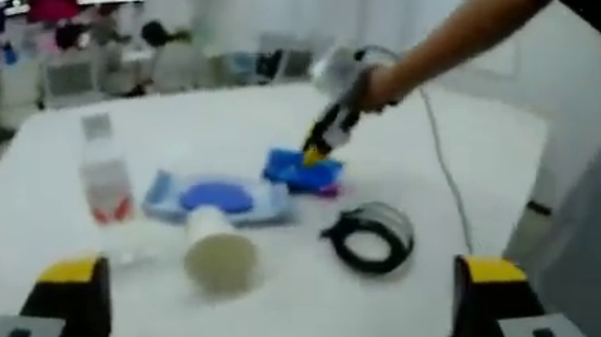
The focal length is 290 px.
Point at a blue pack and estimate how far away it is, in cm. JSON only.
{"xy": [304, 171], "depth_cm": 50.3}
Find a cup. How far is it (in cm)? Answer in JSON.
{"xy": [221, 254], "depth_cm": 26.9}
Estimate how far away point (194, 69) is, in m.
2.58
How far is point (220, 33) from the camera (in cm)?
515.6
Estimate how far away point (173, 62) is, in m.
2.41
